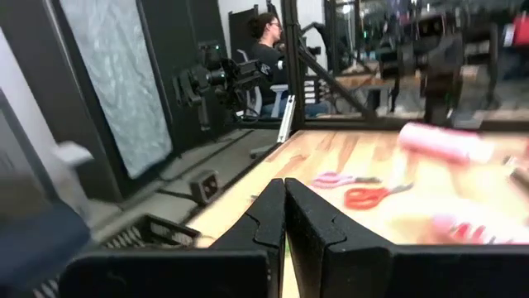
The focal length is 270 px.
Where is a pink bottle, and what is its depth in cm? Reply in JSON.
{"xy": [458, 146], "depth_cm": 49.1}
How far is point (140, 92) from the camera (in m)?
2.399
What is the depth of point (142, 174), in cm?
244.6
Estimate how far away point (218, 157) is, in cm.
304.0
